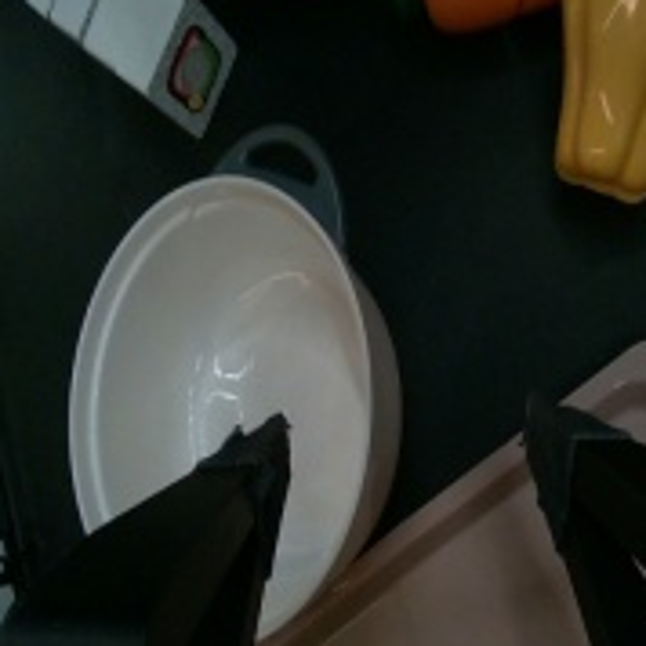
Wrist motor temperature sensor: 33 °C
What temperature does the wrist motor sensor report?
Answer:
33 °C
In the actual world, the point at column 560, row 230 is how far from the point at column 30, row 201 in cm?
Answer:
That's roughly 25.8 centimetres.
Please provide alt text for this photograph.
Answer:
A robotic gripper is positioned above a dark surface holding several household objects.
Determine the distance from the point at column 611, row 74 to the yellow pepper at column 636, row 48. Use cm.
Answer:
Straight line: 0.8 centimetres.
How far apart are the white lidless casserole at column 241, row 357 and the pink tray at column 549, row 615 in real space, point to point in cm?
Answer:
It's about 13.9 centimetres.
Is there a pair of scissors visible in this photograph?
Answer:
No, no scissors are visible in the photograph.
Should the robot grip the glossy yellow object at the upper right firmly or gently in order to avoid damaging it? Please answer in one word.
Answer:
Gently.
